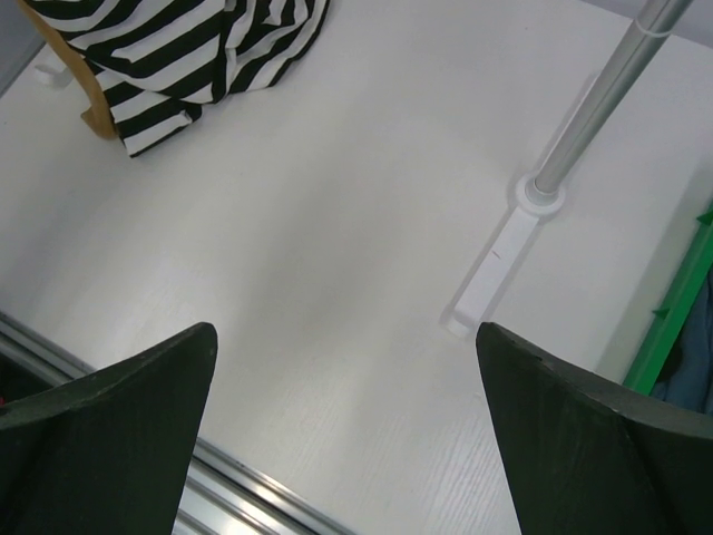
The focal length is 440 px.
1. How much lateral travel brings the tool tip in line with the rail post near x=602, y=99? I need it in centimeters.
I'd say 18.9 cm to the right.
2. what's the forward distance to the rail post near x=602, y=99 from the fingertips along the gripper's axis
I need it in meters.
0.227 m along the approach axis.
